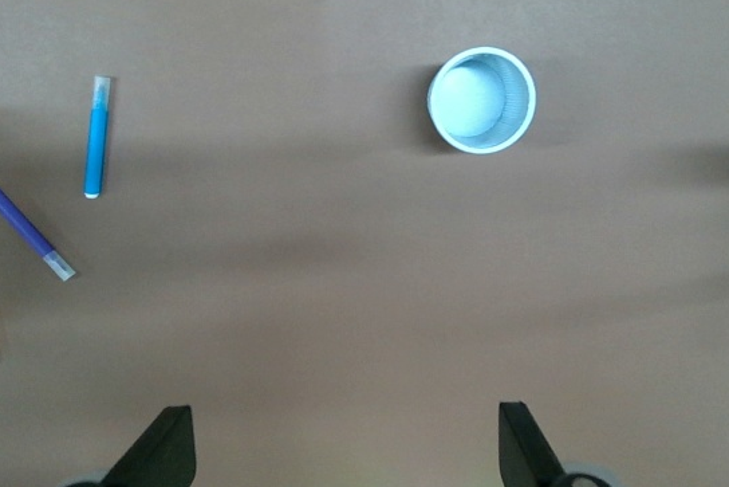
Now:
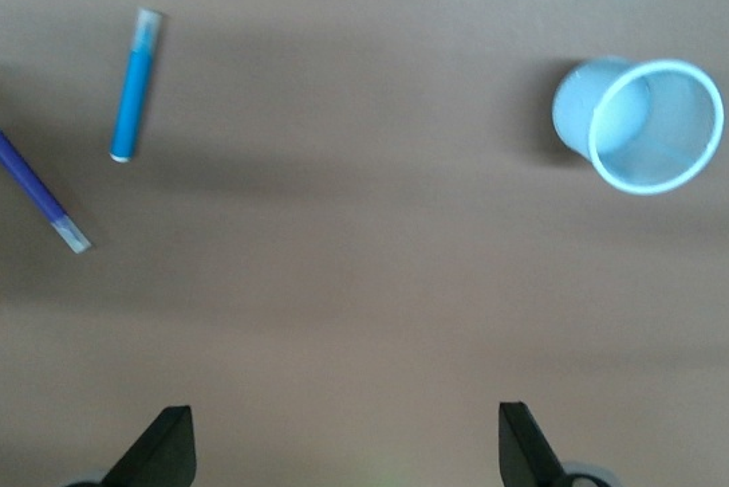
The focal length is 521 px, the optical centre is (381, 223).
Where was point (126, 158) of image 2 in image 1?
[97, 195]
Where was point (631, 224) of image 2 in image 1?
[518, 194]
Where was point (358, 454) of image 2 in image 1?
[328, 441]
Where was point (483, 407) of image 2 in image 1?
[429, 380]
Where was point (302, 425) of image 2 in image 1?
[273, 419]
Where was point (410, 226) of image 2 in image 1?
[333, 221]
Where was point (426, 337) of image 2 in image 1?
[366, 319]
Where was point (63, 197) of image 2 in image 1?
[50, 235]
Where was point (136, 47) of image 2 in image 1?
[95, 105]
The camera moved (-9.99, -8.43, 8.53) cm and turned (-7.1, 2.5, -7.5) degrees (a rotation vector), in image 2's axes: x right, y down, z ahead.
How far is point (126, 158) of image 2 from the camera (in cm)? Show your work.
Same point in image 1: (97, 195)
Lens distortion: small
Without the rotation = (97, 195) rotated by (7.1, -2.5, 7.5) degrees = (72, 88)
Parallax in y = 88 − 158 = -70 px
Pixels from centre = 88 − 223 = -135 px
Depth = (focal length × move down − pixels from centre × move ahead) ÷ parallax = (521 × (-8.43) − (-135) × 8.53) ÷ (-70) = (-4392.03 − (-1151.55)) ÷ (-70) = -3240.48 ÷ (-70) = 46.3 cm
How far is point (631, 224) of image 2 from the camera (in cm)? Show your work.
Same point in image 1: (518, 194)
Lens distortion: small
Without the rotation = (518, 194) rotated by (7.1, -2.5, 7.5) degrees = (502, 146)
Parallax in x = 502 − 631 = -129 px
Pixels from centre = 502 − 381 = 121 px
Depth = (focal length × move right − pixels from centre × move ahead) ÷ parallax = (521 × (-9.99) − 121 × 8.53) ÷ (-129) = (-5204.79 − 1032.13) ÷ (-129) = -6236.92 ÷ (-129) = 48.3 cm
